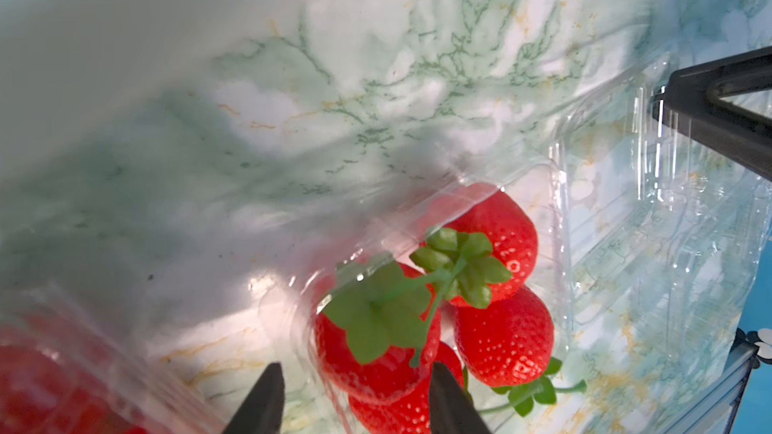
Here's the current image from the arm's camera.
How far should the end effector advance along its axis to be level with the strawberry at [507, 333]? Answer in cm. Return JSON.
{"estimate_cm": 3.3}

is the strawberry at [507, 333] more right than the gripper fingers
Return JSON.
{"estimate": true}

